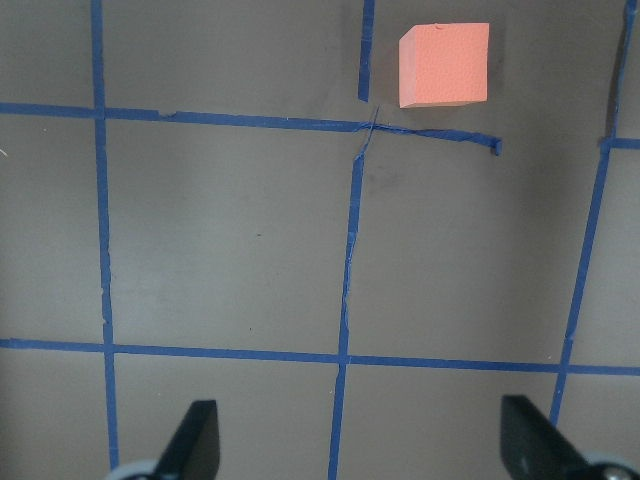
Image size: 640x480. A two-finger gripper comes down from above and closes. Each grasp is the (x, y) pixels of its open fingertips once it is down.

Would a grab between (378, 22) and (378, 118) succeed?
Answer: No

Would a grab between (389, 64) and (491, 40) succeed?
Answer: Yes

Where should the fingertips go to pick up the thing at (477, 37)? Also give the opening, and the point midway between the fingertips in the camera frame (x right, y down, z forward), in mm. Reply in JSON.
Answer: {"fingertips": [[438, 113], [452, 21]], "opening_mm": 75, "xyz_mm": [105, -147, 394]}

